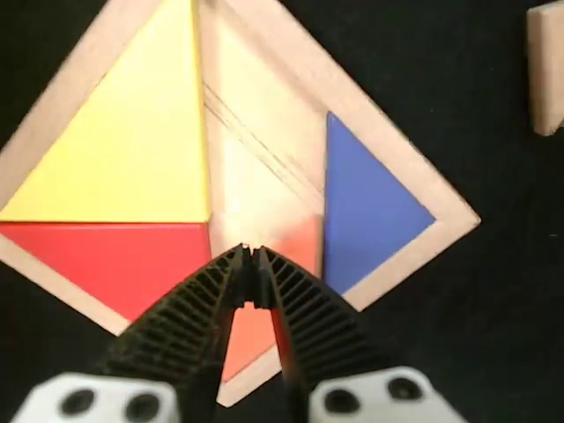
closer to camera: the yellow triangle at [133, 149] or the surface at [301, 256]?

yellow triangle at [133, 149]

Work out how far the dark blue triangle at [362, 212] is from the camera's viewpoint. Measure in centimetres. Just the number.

13.2

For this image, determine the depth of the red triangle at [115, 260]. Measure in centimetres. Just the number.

13.7

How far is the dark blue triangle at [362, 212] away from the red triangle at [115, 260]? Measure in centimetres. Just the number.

8.5

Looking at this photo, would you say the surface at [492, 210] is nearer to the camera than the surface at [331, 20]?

no

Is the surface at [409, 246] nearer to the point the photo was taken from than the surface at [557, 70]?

no

